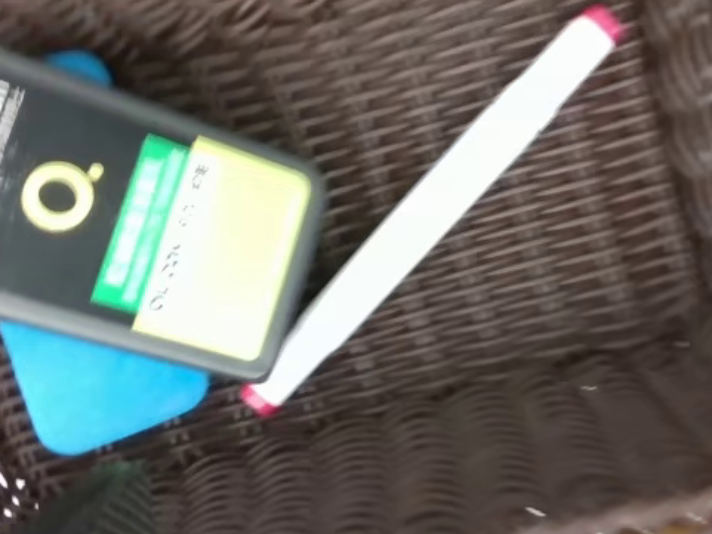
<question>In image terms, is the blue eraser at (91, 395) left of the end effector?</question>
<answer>Yes.</answer>
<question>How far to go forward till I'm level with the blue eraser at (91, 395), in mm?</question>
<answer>~112 millimeters.</answer>
